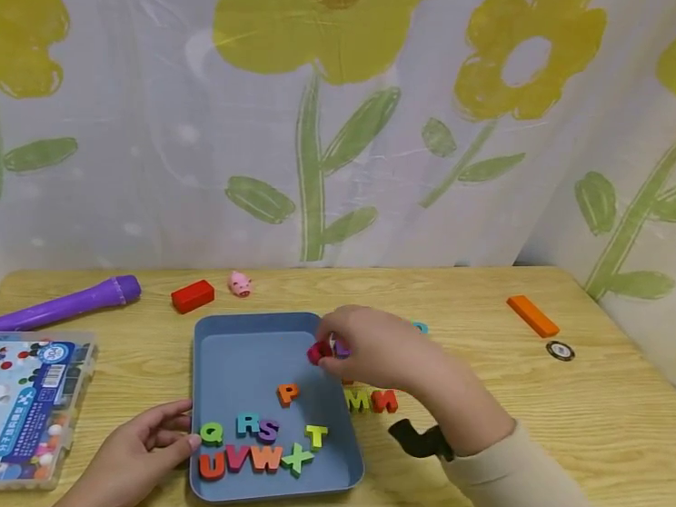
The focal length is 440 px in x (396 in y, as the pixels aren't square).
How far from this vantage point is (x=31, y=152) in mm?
515

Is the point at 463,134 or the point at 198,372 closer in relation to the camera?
the point at 198,372

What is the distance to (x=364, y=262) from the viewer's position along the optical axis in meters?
0.82

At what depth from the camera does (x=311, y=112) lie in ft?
1.81

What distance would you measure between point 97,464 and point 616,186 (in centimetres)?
86.5

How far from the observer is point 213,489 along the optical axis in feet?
1.48

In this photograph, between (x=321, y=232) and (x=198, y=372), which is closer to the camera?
(x=198, y=372)

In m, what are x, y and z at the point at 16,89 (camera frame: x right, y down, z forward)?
(-0.351, -0.200, 0.454)

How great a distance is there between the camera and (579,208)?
2.760ft

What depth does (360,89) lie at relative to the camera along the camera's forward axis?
1.863 ft

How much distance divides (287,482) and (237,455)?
0.06 metres

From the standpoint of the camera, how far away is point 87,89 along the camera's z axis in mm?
479

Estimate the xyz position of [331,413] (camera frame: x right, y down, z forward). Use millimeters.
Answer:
(-9, 225, 551)

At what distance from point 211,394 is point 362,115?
448 mm

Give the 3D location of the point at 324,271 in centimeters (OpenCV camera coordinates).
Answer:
(-2.5, 3.7, 79.4)

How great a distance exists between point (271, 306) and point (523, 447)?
0.42m

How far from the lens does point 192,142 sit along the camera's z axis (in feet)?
1.80

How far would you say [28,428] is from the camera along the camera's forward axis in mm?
432

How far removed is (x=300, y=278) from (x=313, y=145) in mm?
271

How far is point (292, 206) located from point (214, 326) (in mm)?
232

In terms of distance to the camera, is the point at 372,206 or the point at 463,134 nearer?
the point at 463,134
